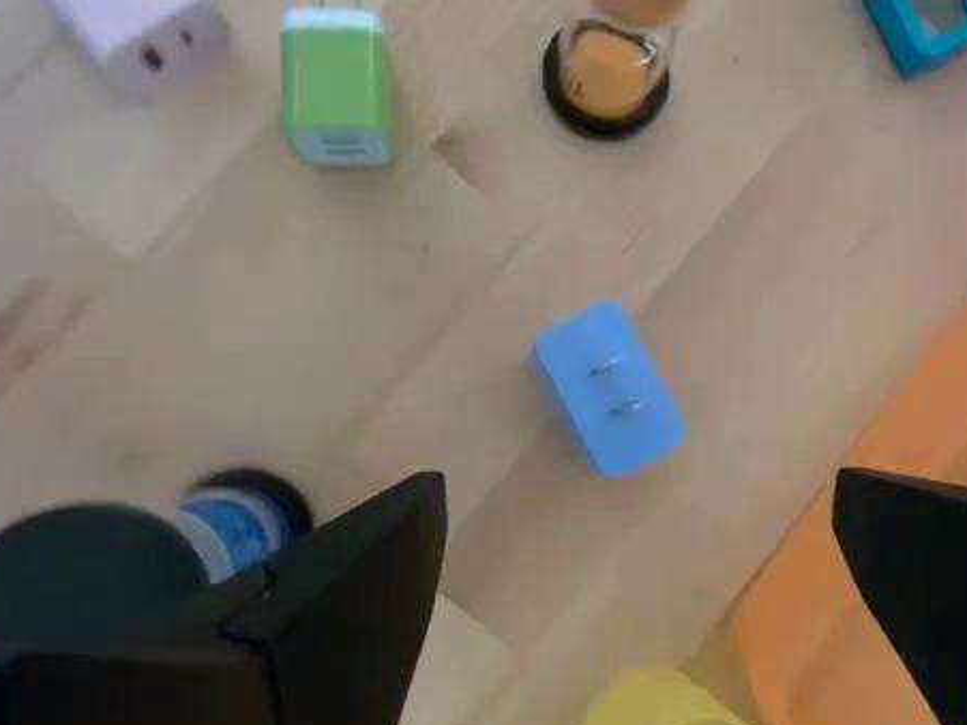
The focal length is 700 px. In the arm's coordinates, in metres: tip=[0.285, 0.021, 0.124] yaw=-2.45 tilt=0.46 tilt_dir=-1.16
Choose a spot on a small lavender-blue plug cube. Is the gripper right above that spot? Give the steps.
Small lavender-blue plug cube: at (610, 402)
Going straight down, the gripper lands at: (560, 471)
Offset right in the picture ≈ 0.009 m
Offset up in the picture ≈ 0.021 m
Picture right, in the arm's axes = (cos(yaw), sin(yaw)) = (cos(-2.45), sin(-2.45)) = (-0.770, -0.638)
Picture up, in the arm's axes = (-sin(yaw), cos(yaw)) = (0.638, -0.770)
Move = offset right × picture right + offset up × picture up = 0.009 × (-0.770, -0.638) + 0.021 × (0.638, -0.770) = (0.006, -0.022) m
Target = tip + move = (0.285, 0.021) + (0.006, -0.022) = (0.291, -0.001) m
Distance to move = √(0.006² + (-0.022)²) = 0.023 m
Lined up (within 0.02 m)? 0.023 ≥ 0.02, so no
